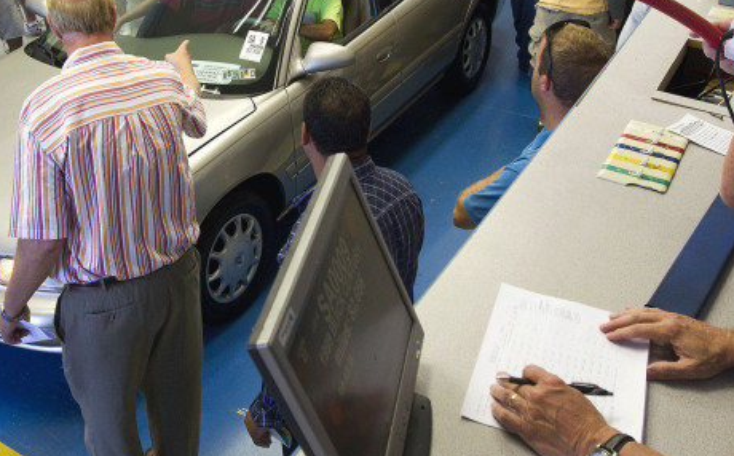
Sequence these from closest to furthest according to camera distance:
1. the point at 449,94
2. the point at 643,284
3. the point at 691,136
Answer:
the point at 643,284, the point at 691,136, the point at 449,94

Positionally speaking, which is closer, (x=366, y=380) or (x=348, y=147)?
(x=366, y=380)

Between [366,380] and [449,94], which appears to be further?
[449,94]

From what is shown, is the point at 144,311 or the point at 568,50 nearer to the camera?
the point at 144,311

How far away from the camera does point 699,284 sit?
2.41 meters

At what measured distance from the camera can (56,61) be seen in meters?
4.37

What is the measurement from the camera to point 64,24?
2505mm

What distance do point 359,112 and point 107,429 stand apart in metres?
1.30

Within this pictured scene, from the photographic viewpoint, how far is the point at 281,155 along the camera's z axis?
4.15m

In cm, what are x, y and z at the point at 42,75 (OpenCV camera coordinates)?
(-163, -76, 424)

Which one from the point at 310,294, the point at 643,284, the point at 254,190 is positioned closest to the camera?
the point at 310,294

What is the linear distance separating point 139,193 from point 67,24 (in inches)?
21.7

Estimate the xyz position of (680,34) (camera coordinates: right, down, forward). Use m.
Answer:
(1.51, -0.94, 4.21)

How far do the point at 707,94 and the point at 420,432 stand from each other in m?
2.64

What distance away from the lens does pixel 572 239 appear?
263 cm

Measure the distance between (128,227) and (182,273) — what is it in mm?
310

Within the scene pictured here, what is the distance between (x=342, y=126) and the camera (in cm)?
270

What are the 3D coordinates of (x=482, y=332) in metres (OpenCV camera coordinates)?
(0.30, 0.27, 2.26)

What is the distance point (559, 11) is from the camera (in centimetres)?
540

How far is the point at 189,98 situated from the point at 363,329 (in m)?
1.29

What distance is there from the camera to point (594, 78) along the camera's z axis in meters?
3.65

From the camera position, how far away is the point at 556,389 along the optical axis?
191cm

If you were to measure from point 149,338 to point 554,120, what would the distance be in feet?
5.96
